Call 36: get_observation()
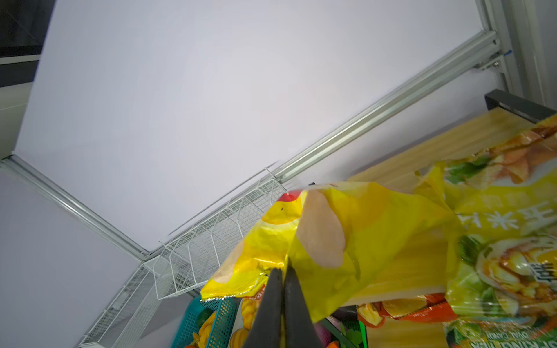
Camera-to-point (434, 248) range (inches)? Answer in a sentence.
Its depth is about 7.7 in.

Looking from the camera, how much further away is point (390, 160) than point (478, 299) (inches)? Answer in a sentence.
Point (390, 160) is farther by 7.0 in.

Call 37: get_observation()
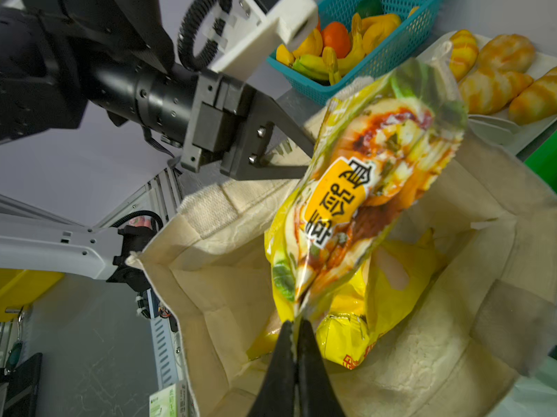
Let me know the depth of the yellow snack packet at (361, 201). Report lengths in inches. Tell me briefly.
Around 3.2 in.

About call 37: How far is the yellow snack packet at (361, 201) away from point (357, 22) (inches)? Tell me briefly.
About 22.7 in, straight-line.

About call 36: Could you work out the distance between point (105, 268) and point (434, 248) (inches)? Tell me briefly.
About 40.3 in, straight-line.

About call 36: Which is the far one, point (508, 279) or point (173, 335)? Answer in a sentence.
The farther one is point (173, 335).

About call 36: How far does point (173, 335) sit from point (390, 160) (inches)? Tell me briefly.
approx 40.8 in

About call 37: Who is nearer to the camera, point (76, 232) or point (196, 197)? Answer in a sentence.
That would be point (196, 197).

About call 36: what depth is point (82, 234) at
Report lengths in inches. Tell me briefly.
28.9 in or so.

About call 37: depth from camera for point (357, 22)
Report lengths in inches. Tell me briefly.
Maybe 19.3 in.

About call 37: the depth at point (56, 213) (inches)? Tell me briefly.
25.5 in from the camera.

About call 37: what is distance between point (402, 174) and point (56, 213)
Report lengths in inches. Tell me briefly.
Just about 32.9 in.

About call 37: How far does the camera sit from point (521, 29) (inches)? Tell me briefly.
Roughly 15.1 in.

